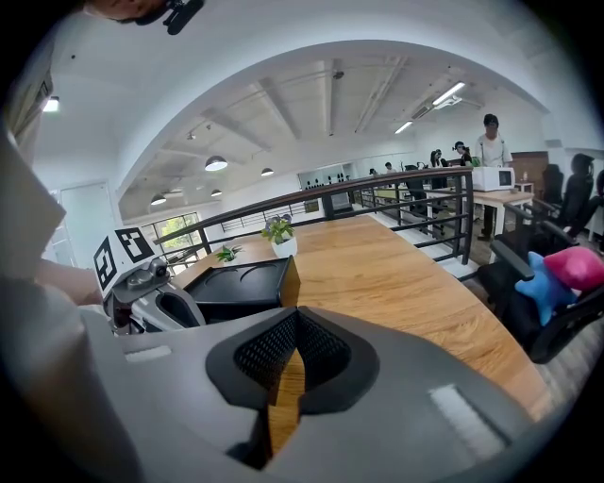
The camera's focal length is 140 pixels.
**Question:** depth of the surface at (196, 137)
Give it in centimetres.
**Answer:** That's 272.5 cm.

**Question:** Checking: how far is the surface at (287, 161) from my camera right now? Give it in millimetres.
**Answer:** The depth is 5236 mm.

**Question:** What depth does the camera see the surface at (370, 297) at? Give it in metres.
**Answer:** About 0.244 m.

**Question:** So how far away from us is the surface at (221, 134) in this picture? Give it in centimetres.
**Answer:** Roughly 310.9 cm from the viewpoint.

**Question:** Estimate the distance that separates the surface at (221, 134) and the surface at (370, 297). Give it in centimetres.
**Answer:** Just about 477.2 cm.

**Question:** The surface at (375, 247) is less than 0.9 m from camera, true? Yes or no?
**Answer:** Yes

